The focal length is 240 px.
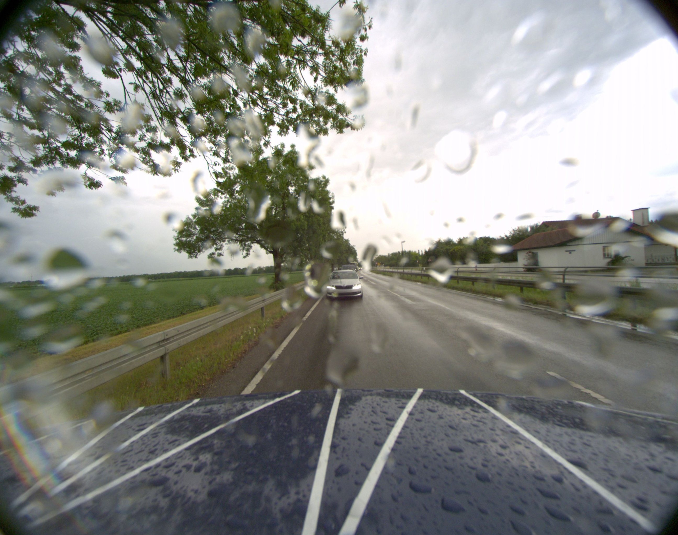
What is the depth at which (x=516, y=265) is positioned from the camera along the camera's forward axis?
98.5 feet

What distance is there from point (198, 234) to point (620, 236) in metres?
37.7

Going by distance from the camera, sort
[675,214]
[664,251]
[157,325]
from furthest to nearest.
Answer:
[675,214], [664,251], [157,325]

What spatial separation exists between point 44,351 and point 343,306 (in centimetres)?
1174

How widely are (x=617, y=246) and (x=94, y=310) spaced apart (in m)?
48.4

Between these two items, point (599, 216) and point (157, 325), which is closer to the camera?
point (157, 325)

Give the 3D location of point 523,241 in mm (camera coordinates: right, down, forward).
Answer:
(23803, -3688, 30994)

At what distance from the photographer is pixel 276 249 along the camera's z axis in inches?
797

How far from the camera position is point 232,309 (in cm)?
1607

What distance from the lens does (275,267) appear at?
68.9 ft

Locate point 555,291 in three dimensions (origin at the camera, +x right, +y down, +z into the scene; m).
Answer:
(7.54, 0.73, 8.32)

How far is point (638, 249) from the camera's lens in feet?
75.7

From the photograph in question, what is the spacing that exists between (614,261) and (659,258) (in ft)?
38.1

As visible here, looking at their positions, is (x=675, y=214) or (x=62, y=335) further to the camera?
(x=675, y=214)

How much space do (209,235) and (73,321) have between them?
957 cm

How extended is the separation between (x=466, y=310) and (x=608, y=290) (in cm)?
383

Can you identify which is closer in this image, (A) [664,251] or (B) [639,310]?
(B) [639,310]

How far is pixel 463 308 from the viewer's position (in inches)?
347

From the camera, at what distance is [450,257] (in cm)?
4157

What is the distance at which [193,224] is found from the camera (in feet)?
53.0

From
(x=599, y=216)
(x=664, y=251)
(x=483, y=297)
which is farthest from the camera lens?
(x=599, y=216)

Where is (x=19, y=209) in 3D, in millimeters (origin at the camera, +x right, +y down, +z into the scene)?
(-8033, -1507, 5962)

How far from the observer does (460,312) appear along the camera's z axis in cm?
805
